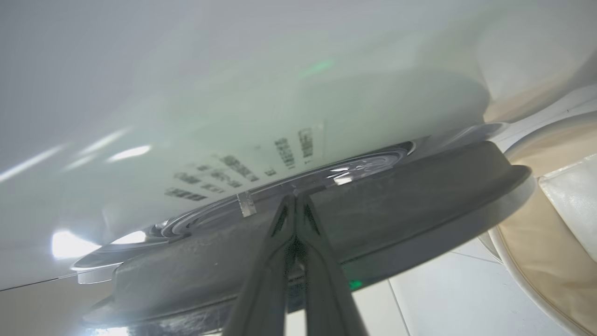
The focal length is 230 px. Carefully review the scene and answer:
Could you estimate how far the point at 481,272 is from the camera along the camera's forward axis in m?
0.689

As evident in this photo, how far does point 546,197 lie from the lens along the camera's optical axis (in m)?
0.327

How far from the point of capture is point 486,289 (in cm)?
68.0

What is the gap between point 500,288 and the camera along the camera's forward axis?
2.086 ft

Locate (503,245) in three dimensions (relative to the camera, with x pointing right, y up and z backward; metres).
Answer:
(0.315, -0.119, -0.340)

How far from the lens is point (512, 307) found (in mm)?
632

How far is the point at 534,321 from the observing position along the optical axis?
560 mm

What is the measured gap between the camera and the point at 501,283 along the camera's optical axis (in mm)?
626

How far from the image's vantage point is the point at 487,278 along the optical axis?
0.672 metres

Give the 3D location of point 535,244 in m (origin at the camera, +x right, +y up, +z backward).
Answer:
(0.353, -0.114, -0.324)

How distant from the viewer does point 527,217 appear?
0.338 m
